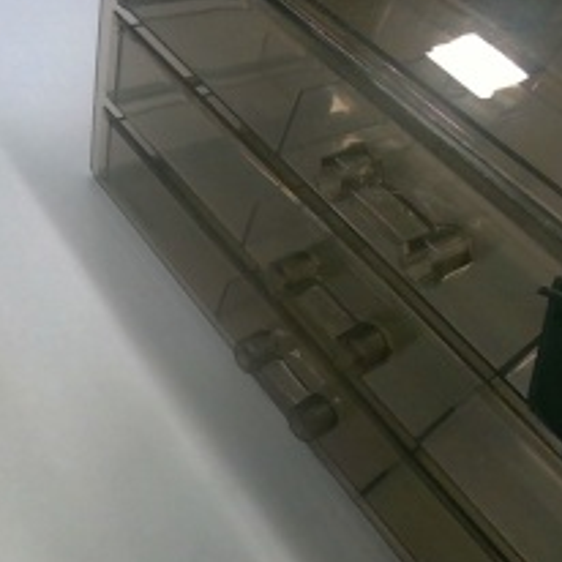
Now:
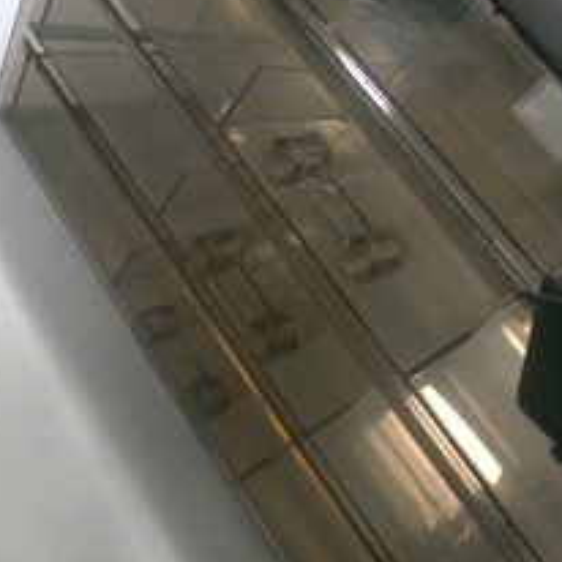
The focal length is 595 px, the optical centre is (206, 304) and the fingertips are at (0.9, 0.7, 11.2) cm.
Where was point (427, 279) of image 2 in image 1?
[510, 269]
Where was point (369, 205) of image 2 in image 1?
[431, 206]
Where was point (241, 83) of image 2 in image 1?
[290, 106]
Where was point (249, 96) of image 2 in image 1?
[298, 119]
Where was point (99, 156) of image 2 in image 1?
[182, 200]
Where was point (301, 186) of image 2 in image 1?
[354, 199]
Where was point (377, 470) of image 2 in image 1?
[495, 475]
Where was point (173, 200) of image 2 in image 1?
[251, 230]
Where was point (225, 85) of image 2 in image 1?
[274, 113]
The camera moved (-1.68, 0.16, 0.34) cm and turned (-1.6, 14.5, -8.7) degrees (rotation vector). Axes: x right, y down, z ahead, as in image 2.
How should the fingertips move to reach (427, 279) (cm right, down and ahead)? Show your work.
Match in image 1: (510, 269)
Lens distortion: small
Corrected for the turn = (510, 269) rotated by (1.6, -14.5, 8.7) degrees = (342, 288)
Disparity in x = 342 − 427 = -85 px
Pixels from centre = 342 − 206 = 136 px
Depth = (focal length × move right − pixels from centre × move ahead) / disparity = (595 × (-1.68) − 136 × 0.34) / (-85) = (-999.6 − 46.24) / (-85) = -1045.84 / (-85) = 12.3 cm
Right of the camera = (x − centre x) × depth / focal length = (427 − 206) × 12.3 / 595 = 4.6 cm
Down from the camera = (y − centre y) × depth / focal length = (279 − 304) × 12.3 / 595 = -0.5 cm
From the fingertips = (right, down, depth) − fingertips = (4.6, -0.5, 12.3) − (0.9, 0.7, 11.2) = (3.7, -1.2, 1.1) cm
If I closed now, would that point be between the fingertips? maybe
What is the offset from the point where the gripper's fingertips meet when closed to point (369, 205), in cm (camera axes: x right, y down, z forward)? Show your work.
Match in image 1: (431, 206)
Lens distortion: small
Corrected for the turn = (431, 206) rotated by (1.6, -14.5, 8.7) degrees = (284, 218)
Disparity in x = 284 − 369 = -85 px
Pixels from centre = 284 − 206 = 78 px
Depth = (focal length × move right − pixels from centre × move ahead) / disparity = (595 × (-1.68) − 78 × 0.34) / (-85) = (-999.6 − 26.52) / (-85) = -1026.12 / (-85) = 12.1 cm
Right of the camera = (x − centre x) × depth / focal length = (369 − 206) × 12.1 / 595 = 3.3 cm
Down from the camera = (y − centre y) × depth / focal length = (205 − 304) × 12.1 / 595 = -2.0 cm
From the fingertips = (right, down, depth) − fingertips = (3.3, -2.0, 12.1) − (0.9, 0.7, 11.2) = (2.4, -2.7, 0.9) cm
If I closed now, would that point be between the fingertips? no
